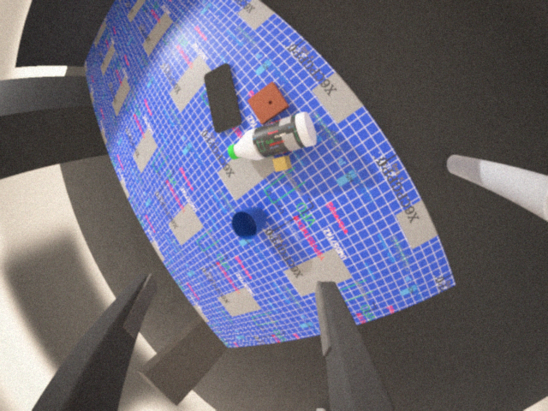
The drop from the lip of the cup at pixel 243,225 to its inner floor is 49 mm.
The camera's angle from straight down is 29°.
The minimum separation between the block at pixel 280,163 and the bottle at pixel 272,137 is 6 mm.
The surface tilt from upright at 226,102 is 90°.
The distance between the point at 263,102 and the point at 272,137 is 94 mm.
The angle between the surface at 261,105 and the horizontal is 0°.
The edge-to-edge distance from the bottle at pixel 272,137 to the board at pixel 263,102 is 12 mm.
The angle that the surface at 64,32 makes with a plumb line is 0°.
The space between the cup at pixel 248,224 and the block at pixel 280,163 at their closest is 90 mm.
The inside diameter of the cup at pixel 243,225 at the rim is 59 mm.
